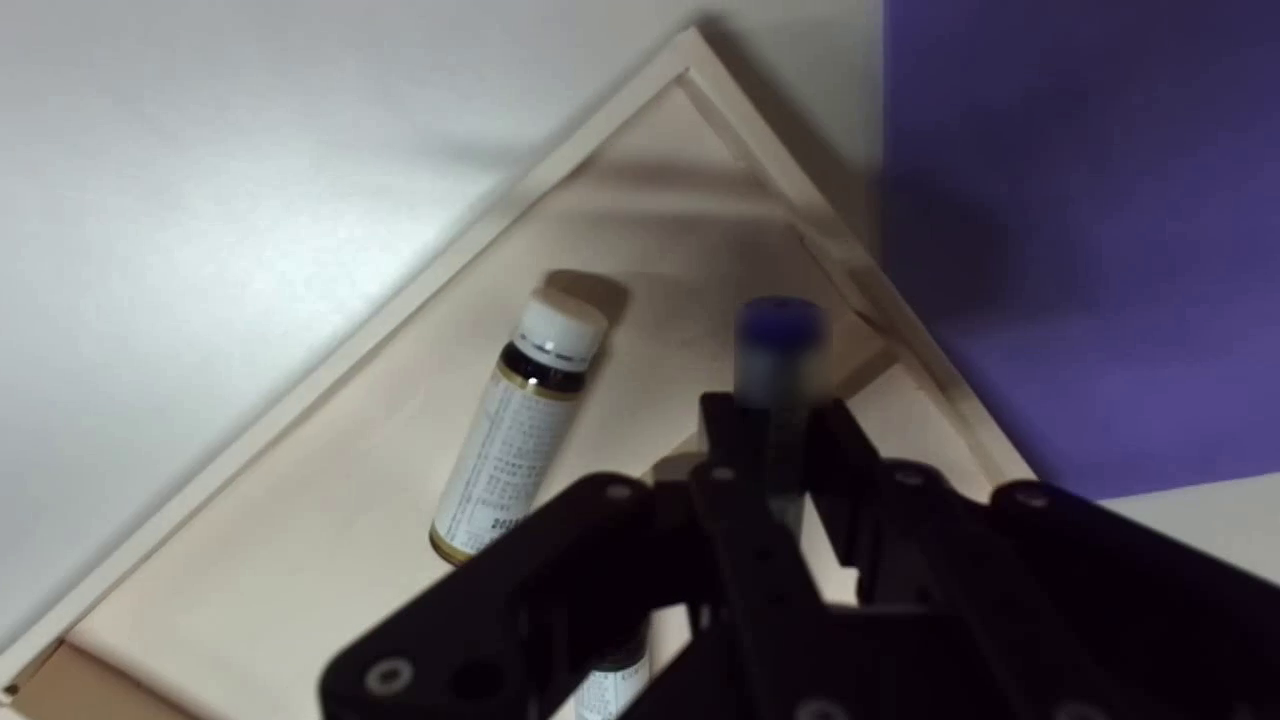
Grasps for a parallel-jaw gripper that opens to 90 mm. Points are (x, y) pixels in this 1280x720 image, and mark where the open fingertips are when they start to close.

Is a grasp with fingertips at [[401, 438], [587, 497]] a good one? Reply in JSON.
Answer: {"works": true}

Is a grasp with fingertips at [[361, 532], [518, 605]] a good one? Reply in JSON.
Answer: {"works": false, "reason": "misses"}

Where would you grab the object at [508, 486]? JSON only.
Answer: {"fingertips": [[438, 390], [596, 448]]}

